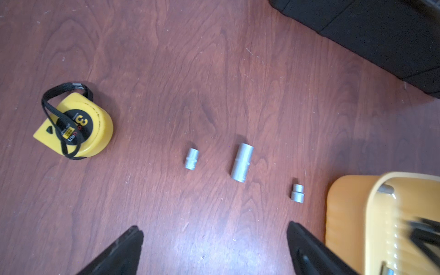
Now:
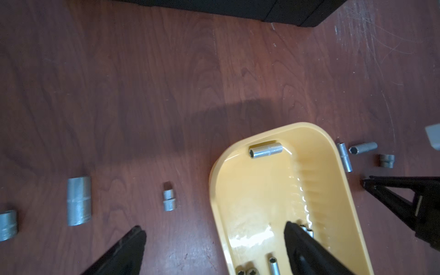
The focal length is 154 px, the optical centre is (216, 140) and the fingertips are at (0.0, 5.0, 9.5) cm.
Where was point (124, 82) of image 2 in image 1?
[289, 86]
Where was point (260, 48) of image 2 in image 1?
[391, 100]
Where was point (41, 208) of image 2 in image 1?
[210, 156]
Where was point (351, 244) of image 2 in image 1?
out of view
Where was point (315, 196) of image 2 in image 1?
[407, 246]
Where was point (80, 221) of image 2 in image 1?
[240, 179]
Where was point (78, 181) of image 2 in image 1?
[248, 148]
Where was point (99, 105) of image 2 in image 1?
[269, 97]
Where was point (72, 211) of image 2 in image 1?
[238, 168]
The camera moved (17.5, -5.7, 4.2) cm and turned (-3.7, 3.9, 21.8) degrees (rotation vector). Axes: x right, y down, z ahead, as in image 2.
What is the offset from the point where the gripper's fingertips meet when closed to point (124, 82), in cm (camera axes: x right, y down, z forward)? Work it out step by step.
In image 1: (289, 86)
Lens distortion: small
Corrected for the turn = (289, 86) rotated by (3.7, -3.9, -21.8) degrees = (252, 55)
Shift in x = 252 - 124 = 128 px
Pixels from centre = 252 - 216 = 36 px
Depth = (focal length * move right - pixels from centre * move ahead) / shift = (154 * 17.5 - 36 * 4.2) / 128 = (2695 - 151.2) / 128 = 2543.8 / 128 = 19.9 cm
Right of the camera: about -11.9 cm
Down from the camera: about -7.0 cm
From the fingertips = (right, down, depth) - fingertips = (-11.9, -7.0, 19.9) - (0.0, 5.0, 9.5) = (-11.9, -12.0, 10.4) cm
Would the fingertips close on that exact spot? no
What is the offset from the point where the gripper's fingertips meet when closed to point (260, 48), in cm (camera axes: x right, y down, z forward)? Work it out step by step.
In image 1: (391, 100)
Lens distortion: small
Corrected for the turn = (391, 100) rotated by (3.7, -3.9, -21.8) degrees = (346, 34)
Shift in x = 346 - 260 = 86 px
Pixels from centre = 346 - 216 = 130 px
Depth = (focal length * move right - pixels from centre * move ahead) / shift = (154 * 17.5 - 130 * 4.2) / 86 = (2695 - 546) / 86 = 2149 / 86 = 25.0 cm
Right of the camera: about 7.1 cm
Down from the camera: about -14.0 cm
From the fingertips = (right, down, depth) - fingertips = (7.1, -14.0, 25.0) - (0.0, 5.0, 9.5) = (7.1, -19.0, 15.5) cm
Would the fingertips close on that exact spot? no
